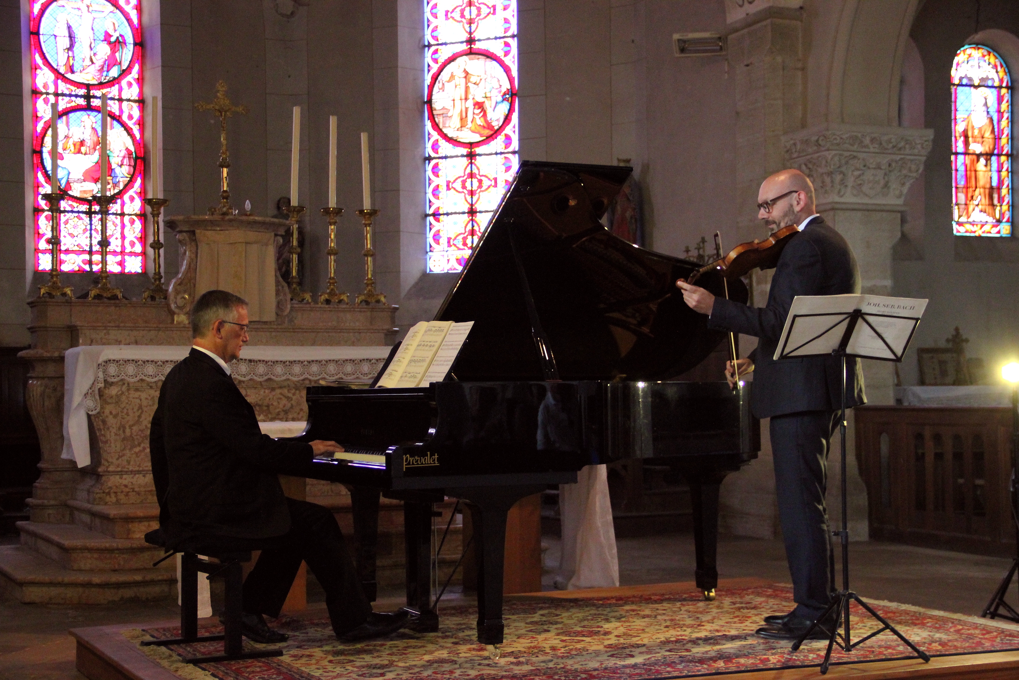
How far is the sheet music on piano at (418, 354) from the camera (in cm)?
441.0
